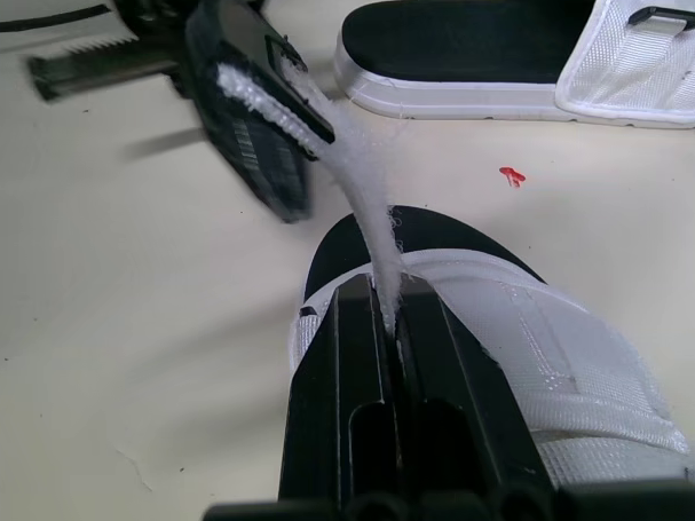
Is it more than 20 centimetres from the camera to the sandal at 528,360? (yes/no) No.
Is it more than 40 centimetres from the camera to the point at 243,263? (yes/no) No.
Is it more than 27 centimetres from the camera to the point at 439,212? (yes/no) No.
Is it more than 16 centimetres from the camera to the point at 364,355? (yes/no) No.
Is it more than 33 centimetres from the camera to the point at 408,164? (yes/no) No.
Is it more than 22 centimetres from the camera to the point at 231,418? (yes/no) No.
